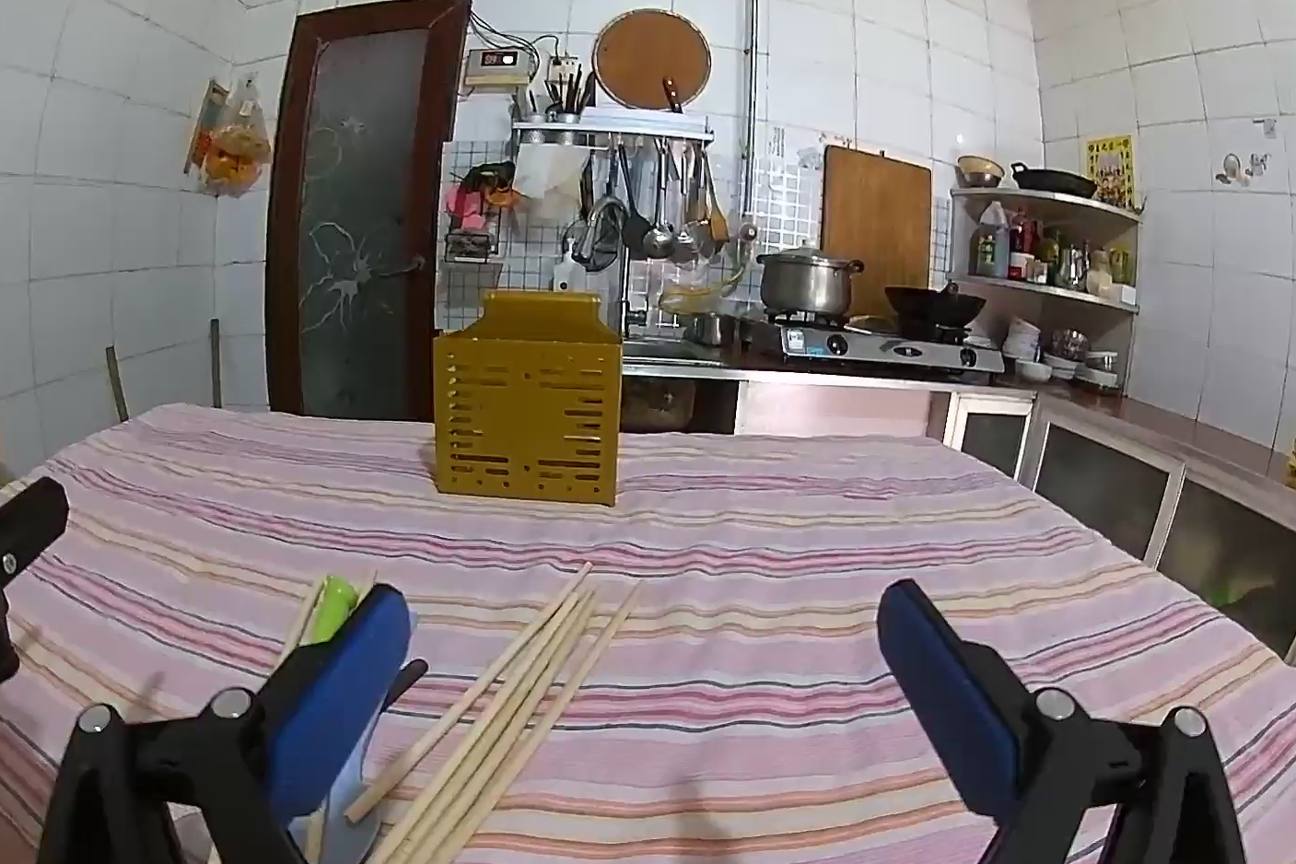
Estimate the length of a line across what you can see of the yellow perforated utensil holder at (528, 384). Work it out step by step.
Real span ≈ 15.1 cm
Edges: (435, 392), (620, 400)
Span in the image = √((620 - 435)² + (400 - 392)²) = 185 px
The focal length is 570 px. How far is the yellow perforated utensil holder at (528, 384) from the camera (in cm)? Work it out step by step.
Depth = focal length · real span / span in the image = 570 · 15.1 / 185 = 46.5 cm
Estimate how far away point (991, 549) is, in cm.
36.6
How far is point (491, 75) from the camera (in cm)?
148.3
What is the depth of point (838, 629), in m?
0.29
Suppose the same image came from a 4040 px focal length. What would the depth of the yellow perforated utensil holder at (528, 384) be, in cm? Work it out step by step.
Depth = focal length · real span / span in the image = 4040 · 15.1 / 185 = 329.8 cm
